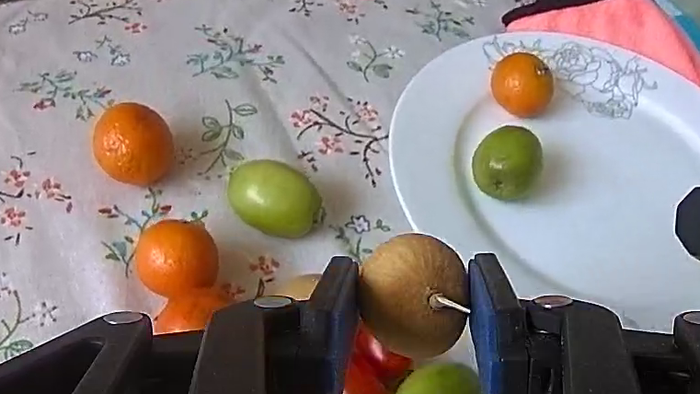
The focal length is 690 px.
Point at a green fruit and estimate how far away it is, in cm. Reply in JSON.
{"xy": [268, 195], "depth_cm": 24.8}
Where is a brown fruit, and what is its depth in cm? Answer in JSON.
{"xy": [410, 270], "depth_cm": 13.9}
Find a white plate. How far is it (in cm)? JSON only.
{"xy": [630, 137], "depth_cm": 34.3}
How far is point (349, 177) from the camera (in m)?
0.290
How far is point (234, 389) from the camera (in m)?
0.077
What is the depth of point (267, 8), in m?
0.372
